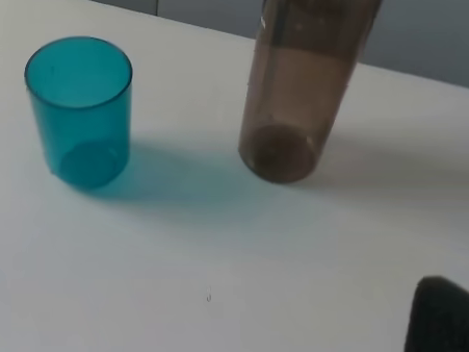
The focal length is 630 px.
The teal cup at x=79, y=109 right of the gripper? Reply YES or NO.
NO
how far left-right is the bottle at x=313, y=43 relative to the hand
From here, 10.1 centimeters to the right.
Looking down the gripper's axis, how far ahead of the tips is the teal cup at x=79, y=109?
Roughly 27.0 centimeters ahead of the tips.
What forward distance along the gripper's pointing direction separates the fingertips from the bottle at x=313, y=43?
24.7 centimeters in the pointing direction.
